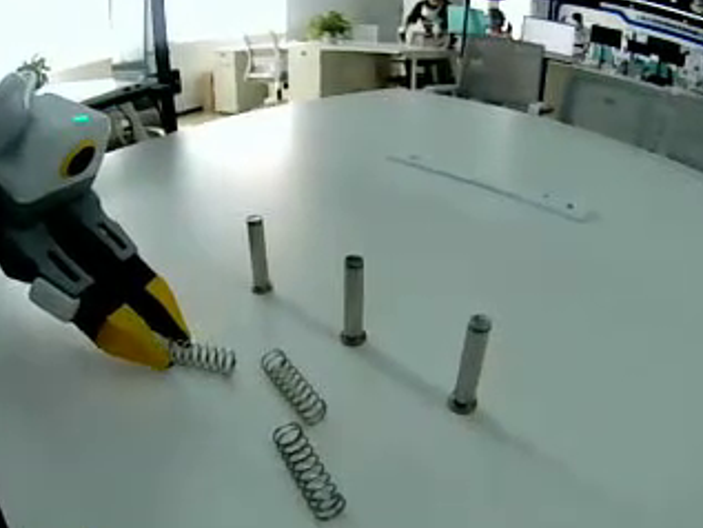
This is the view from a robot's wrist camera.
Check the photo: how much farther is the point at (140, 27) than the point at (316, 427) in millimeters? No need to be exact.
652 millimeters.

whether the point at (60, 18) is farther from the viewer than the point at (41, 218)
Yep.

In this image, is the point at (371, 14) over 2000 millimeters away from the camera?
Yep.

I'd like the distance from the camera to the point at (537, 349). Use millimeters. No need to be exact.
295 millimeters.

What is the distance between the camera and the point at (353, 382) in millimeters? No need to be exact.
267 millimeters.

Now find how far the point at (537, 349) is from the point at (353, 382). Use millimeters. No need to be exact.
128 millimeters.

